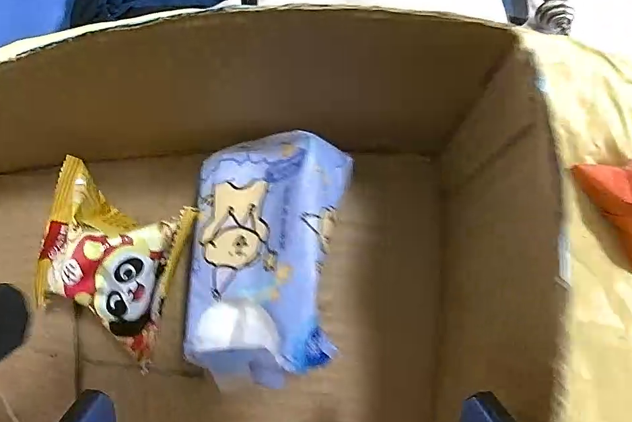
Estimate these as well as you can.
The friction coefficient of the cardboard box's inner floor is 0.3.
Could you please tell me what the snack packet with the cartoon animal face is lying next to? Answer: It is lying next to a pack of tissues.
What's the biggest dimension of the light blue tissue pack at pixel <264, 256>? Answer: Approx. 3.9 inches.
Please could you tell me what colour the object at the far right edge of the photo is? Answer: Orange-red.
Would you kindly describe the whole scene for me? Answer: The view looks down into an open box holding two packaged items, one of them a small snack packet printed with a panda face and the other a soft pack with a cartoon drawing. Outside the box, there is a yellowish surface on the right with a bright object at the edge of the view. Some other items are partly visible behind the box.
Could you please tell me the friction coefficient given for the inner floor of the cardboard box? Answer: 0.3
